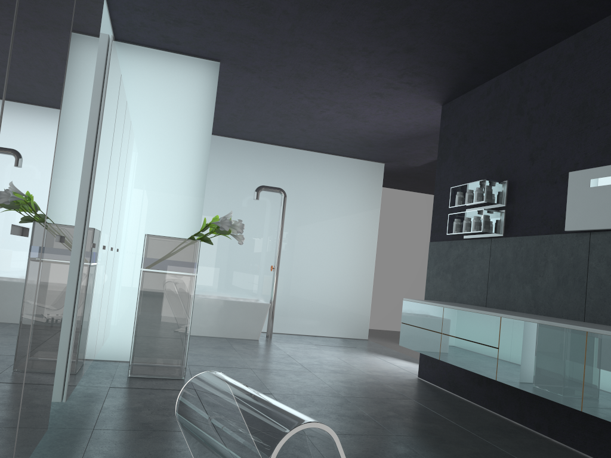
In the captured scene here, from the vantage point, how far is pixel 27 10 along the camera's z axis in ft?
4.78

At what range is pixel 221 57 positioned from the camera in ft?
21.4

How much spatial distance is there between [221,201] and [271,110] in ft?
8.55

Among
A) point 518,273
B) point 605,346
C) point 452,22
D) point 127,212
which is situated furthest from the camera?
point 127,212

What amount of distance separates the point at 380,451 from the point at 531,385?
1.25 metres

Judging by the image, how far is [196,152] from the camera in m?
6.51

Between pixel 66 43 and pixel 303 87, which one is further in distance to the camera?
pixel 303 87

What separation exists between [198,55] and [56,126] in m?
4.91

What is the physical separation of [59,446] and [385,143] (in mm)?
7734

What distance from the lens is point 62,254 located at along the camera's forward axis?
95.0 inches

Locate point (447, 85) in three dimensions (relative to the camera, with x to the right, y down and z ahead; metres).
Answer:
(1.79, -1.95, 6.66)

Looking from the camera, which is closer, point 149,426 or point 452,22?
point 149,426

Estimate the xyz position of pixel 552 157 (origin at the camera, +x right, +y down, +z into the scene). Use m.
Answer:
(2.41, -0.81, 5.15)

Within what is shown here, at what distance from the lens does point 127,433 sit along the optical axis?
3732 mm

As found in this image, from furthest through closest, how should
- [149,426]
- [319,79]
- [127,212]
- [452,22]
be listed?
[319,79], [127,212], [452,22], [149,426]

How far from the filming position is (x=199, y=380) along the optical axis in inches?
70.7

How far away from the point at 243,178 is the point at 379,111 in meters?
3.57

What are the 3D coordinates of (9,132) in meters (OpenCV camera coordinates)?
(-0.80, -0.29, 1.43)

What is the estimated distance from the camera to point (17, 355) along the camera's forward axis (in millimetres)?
1806

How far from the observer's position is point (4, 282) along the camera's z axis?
1552 mm

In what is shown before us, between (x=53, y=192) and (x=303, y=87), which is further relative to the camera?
(x=303, y=87)

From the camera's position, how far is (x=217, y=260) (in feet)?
33.9

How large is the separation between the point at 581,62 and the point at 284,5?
284 centimetres
